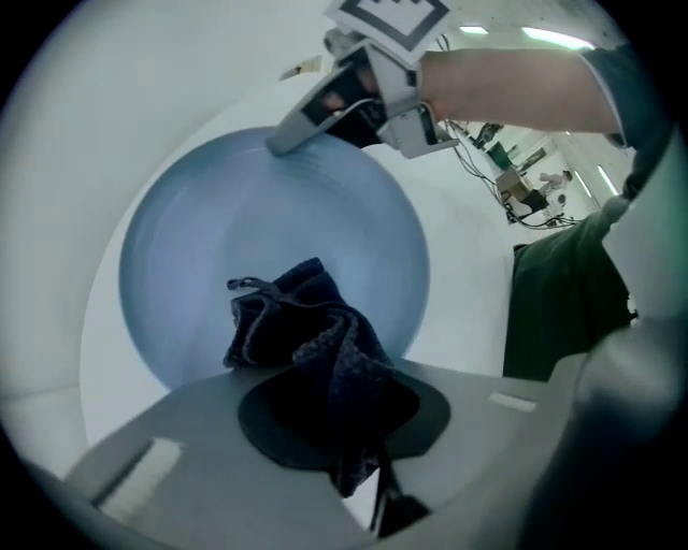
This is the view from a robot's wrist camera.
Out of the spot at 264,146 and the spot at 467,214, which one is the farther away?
The spot at 467,214
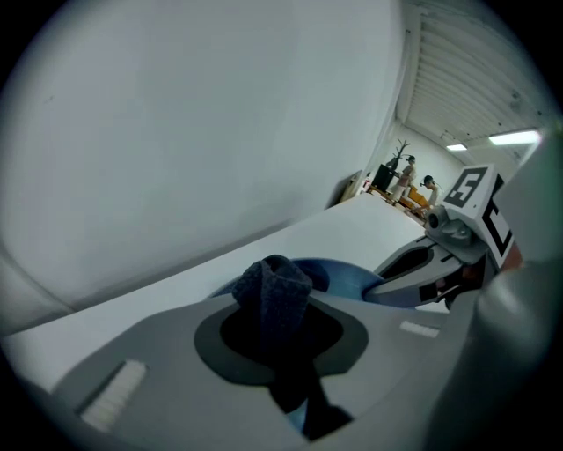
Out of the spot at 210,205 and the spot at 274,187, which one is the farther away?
The spot at 274,187
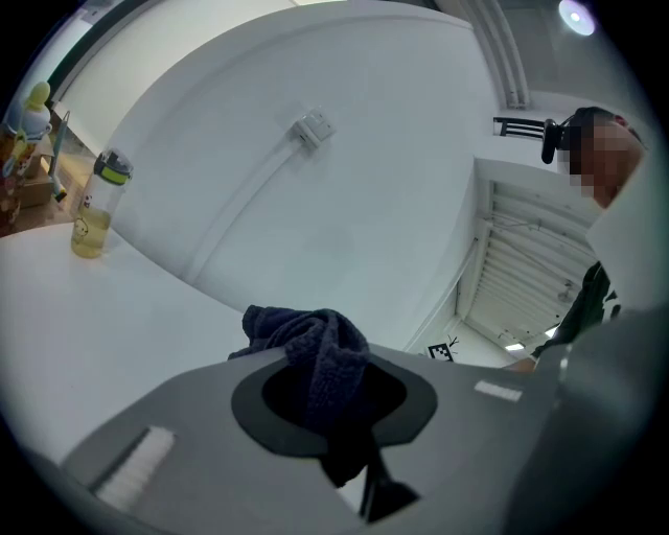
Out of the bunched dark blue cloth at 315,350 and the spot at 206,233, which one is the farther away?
The spot at 206,233
